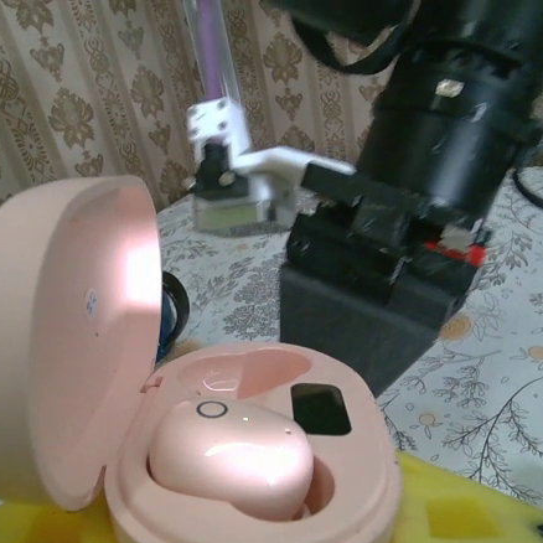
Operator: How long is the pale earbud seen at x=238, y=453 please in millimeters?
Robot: 20 millimeters.
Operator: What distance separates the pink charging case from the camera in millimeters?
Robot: 63 millimeters.
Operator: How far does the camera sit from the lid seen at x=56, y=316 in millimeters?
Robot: 64 millimeters.
